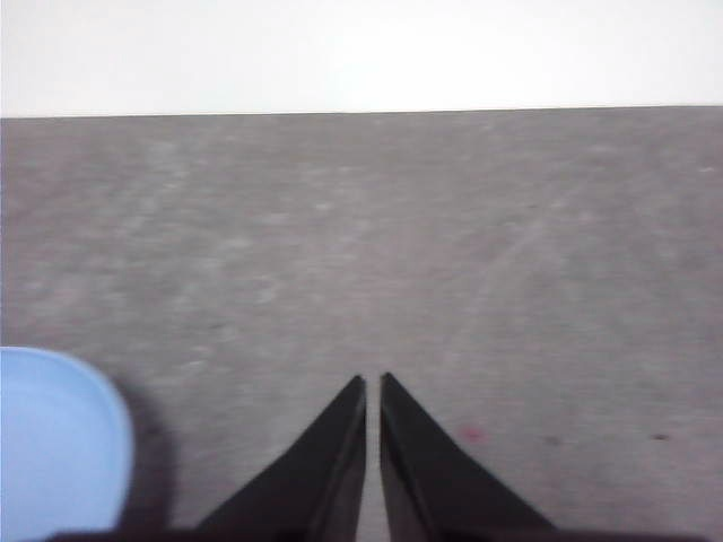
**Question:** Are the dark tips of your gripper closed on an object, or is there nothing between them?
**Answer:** Nothing between them

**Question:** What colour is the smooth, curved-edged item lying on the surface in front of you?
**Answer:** It is light blue.

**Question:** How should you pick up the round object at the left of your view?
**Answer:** Grip it gently by its rim and keep it level as you lift.

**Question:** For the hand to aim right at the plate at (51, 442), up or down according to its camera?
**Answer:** Shift down.

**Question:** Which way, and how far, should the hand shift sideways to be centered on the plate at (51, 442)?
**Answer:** It comes to 0.154 m to the left.

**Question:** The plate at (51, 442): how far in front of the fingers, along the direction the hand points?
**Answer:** Still 0.095 m.

